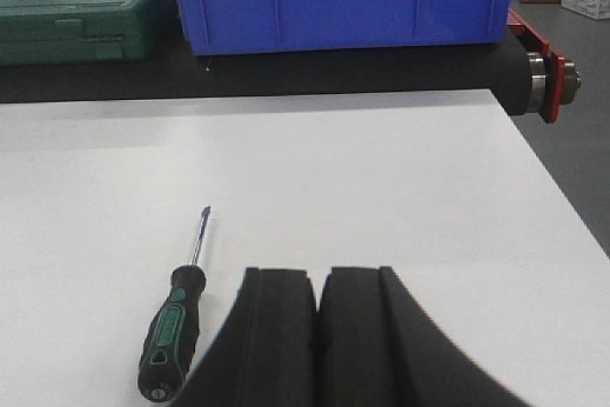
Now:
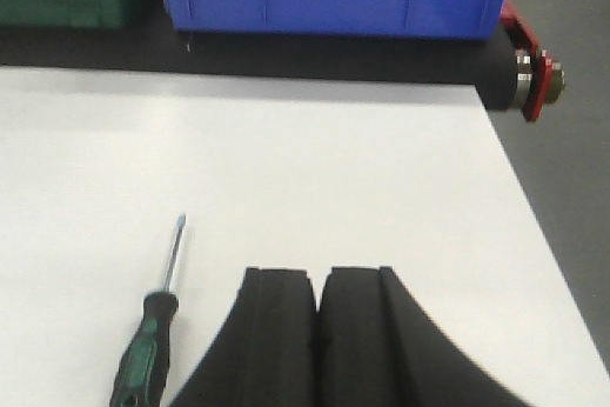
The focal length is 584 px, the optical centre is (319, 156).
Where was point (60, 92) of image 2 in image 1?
[86, 117]
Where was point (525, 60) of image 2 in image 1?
[538, 61]
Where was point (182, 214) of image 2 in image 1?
[207, 206]
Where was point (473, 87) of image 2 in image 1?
[488, 90]
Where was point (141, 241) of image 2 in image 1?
[167, 233]
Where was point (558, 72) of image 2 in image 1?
[572, 70]
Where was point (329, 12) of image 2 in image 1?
[341, 28]
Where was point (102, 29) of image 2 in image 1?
[125, 60]
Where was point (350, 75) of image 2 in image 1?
[366, 87]
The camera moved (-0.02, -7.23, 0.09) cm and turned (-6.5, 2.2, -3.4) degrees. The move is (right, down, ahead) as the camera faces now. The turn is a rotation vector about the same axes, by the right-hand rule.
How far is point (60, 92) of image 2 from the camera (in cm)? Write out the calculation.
Same point in image 1: (86, 117)
Lens distortion: small
Without the rotation = (86, 117) rotated by (6.5, -2.2, 3.4) degrees = (60, 33)
Parallax in y = 33 - 92 = -59 px
Pixels from centre = 33 - 156 = -123 px
Depth = (focal length × move down - pixels from centre × move ahead) / parallax = (584 × (-7.23) - (-123) × 0.09) / (-59) = (-4222.32 - (-11.07)) / (-59) = -4211.25 / (-59) = 71.4 cm
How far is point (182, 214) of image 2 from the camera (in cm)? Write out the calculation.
Same point in image 1: (207, 206)
Lens distortion: small
Without the rotation = (207, 206) rotated by (6.5, -2.2, 3.4) degrees = (183, 132)
Parallax in y = 132 - 214 = -82 px
Pixels from centre = 132 - 156 = -24 px
Depth = (focal length × move down - pixels from centre × move ahead) / parallax = (584 × (-7.23) - (-24) × 0.09) / (-82) = (-4222.32 - (-2.16)) / (-82) = -4220.16 / (-82) = 51.5 cm
